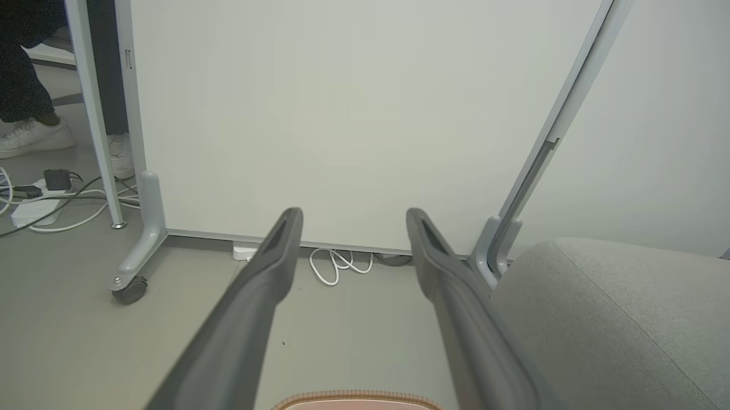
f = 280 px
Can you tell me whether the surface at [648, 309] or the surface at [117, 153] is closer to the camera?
the surface at [648, 309]

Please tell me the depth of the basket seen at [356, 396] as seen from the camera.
41.8 cm

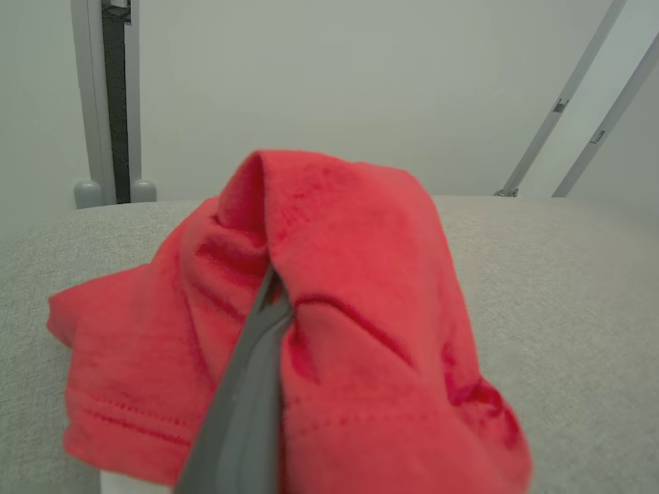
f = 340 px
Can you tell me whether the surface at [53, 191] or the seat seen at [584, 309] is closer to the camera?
the seat seen at [584, 309]

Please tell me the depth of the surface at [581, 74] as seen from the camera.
84.6 cm

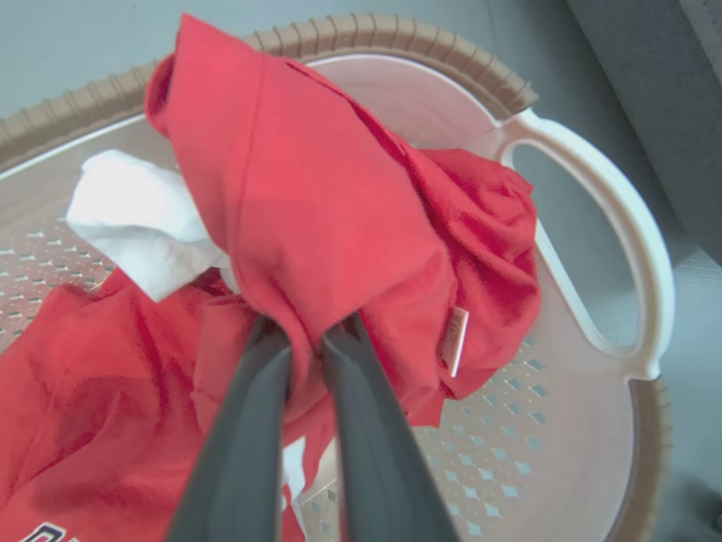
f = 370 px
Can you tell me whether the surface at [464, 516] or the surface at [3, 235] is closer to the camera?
the surface at [3, 235]

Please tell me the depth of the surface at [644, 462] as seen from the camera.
15.0 cm

